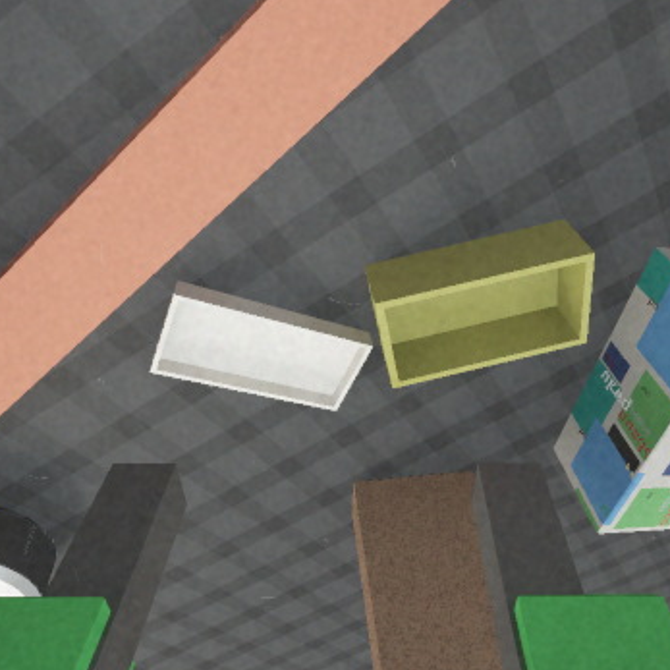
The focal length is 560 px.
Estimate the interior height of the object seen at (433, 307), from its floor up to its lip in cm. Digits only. 2.5
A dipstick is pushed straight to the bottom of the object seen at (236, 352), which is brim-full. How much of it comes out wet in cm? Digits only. 0.8
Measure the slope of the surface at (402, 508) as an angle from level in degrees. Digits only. 90
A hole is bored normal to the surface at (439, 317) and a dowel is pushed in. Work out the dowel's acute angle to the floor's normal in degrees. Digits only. 0
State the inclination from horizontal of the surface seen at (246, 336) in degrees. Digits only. 0
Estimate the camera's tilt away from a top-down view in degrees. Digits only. 39
